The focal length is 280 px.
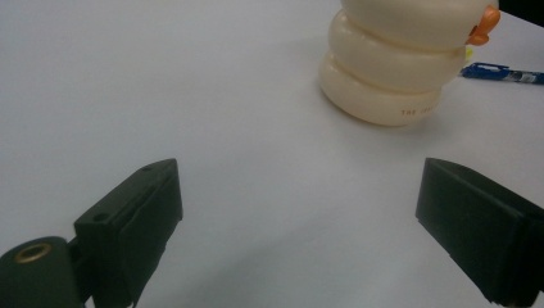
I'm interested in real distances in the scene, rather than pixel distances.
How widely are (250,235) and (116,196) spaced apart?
89mm

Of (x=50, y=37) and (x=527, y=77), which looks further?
(x=527, y=77)

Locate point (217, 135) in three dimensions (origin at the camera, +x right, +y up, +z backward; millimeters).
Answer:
(-39, 13, -195)

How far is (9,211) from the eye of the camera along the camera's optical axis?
5.52 inches

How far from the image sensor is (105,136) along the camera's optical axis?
0.182 metres

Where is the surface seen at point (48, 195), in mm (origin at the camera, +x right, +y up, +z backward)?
(-121, -22, -148)

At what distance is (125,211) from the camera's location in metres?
0.064

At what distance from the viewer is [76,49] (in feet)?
0.801

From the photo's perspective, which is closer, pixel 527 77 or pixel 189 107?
pixel 189 107

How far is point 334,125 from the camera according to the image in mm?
219

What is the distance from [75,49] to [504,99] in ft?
1.368

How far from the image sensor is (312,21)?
35.5cm

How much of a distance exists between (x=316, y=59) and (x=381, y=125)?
0.106m

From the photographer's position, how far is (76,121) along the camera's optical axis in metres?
0.187

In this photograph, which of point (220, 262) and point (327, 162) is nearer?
point (220, 262)

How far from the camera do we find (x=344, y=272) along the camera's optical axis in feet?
0.460

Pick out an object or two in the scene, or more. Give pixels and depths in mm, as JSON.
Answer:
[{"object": "cup", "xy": [398, 58], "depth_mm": 180}]

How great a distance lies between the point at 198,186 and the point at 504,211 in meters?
0.140
